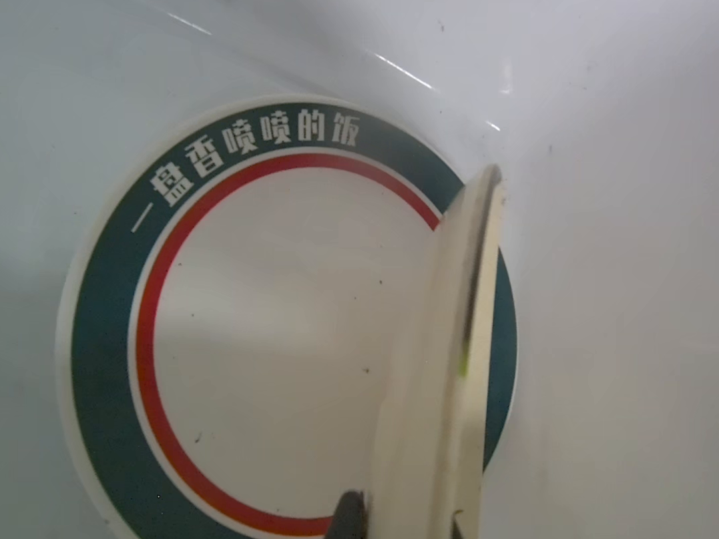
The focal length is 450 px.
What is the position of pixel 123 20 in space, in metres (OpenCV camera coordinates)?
(-0.090, -0.090, 0.178)

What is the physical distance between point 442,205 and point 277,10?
111 mm

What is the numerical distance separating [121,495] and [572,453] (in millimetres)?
168

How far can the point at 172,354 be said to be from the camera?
0.545 feet

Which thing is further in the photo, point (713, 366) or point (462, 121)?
point (462, 121)

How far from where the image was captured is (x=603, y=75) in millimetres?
196

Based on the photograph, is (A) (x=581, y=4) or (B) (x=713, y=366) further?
(A) (x=581, y=4)

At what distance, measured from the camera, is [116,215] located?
0.536 feet

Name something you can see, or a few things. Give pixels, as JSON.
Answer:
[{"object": "round cream plate", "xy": [454, 349]}]

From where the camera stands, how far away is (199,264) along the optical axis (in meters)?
0.172

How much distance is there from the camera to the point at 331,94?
20.6 cm

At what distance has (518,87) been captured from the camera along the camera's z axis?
0.720 ft

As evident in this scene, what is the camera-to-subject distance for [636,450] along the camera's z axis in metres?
0.156

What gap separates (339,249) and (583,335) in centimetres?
11.2

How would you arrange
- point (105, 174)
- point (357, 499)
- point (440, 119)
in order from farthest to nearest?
point (440, 119) > point (105, 174) > point (357, 499)

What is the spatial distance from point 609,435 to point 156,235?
0.603 feet

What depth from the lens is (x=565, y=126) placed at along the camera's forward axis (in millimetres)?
218

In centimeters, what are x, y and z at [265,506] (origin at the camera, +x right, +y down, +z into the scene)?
(-3.4, 8.2, 17.1)
